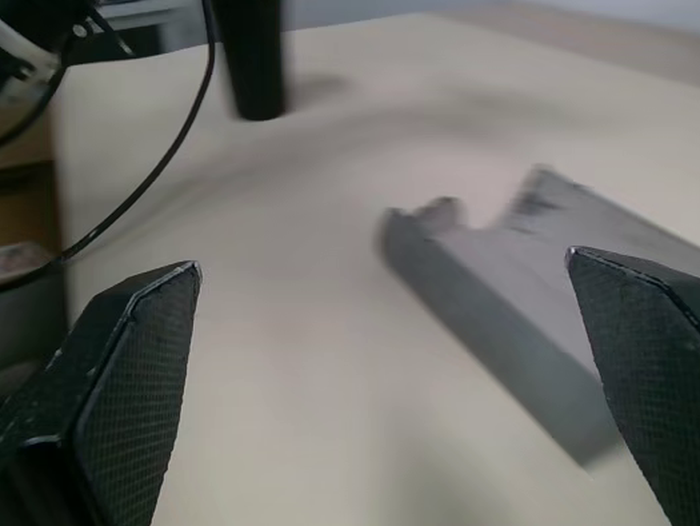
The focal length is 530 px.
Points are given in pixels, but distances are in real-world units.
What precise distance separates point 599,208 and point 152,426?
28.3 cm

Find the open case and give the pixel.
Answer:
(564,301)

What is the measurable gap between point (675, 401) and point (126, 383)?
0.235 ft

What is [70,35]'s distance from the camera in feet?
0.981

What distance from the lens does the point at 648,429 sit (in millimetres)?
77

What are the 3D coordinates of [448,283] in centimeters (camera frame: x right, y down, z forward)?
(4.7, 0.9, 25.3)

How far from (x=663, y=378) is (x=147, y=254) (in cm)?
30.4

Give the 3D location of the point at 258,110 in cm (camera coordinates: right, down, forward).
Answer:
(-8.6, -14.4, 48.9)

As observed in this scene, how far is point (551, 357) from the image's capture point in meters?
0.208

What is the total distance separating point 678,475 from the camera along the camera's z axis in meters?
0.071

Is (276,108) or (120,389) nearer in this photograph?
(120,389)

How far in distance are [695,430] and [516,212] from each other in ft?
0.909

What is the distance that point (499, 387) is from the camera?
0.769 ft

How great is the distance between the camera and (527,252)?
31.1 centimetres

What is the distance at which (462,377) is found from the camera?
0.240 metres

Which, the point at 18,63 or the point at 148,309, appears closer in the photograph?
the point at 148,309

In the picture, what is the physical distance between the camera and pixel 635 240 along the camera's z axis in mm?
278

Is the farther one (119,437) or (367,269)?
(367,269)
